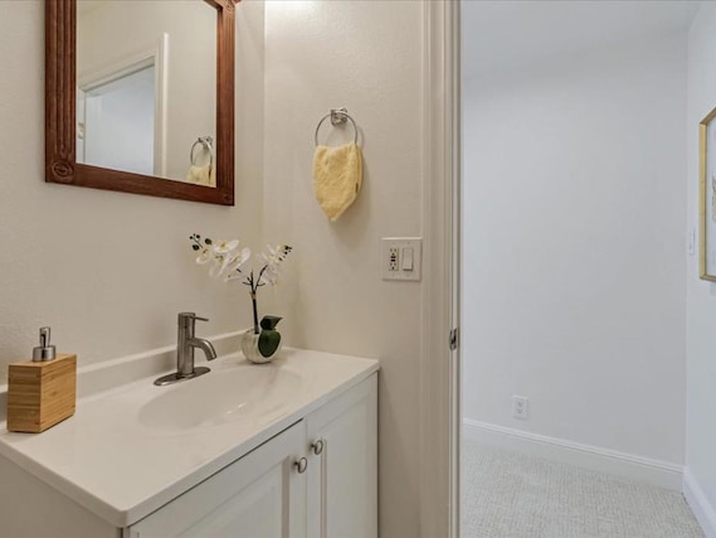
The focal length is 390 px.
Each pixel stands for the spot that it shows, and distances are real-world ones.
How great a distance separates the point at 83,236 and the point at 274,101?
0.80 metres

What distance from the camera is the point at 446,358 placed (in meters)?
1.13

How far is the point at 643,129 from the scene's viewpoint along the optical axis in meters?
2.00

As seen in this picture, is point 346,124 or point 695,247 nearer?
point 346,124

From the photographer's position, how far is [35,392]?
2.42 feet

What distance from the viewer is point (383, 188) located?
48.3 inches

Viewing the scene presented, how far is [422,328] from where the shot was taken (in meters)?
1.15

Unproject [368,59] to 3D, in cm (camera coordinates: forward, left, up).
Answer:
(124, -3, 67)

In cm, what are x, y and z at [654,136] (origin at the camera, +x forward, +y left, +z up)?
(198, -155, 69)

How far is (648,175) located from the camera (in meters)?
1.99

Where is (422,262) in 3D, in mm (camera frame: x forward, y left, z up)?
(1156, -194, 19)

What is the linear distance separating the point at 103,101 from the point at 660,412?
2.72 metres

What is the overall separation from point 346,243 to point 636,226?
1.70m

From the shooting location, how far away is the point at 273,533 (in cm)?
79

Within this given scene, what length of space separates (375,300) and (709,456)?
66.7 inches

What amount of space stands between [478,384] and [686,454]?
42.1 inches

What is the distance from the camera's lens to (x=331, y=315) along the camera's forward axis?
131 cm

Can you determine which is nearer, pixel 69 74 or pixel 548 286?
pixel 69 74

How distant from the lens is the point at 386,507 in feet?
3.93

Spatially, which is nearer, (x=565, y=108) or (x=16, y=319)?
(x=16, y=319)

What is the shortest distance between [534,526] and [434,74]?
1.90 meters

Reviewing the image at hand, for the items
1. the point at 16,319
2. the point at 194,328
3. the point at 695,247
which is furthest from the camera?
the point at 695,247

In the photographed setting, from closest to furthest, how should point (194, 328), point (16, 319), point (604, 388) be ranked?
point (16, 319) < point (194, 328) < point (604, 388)
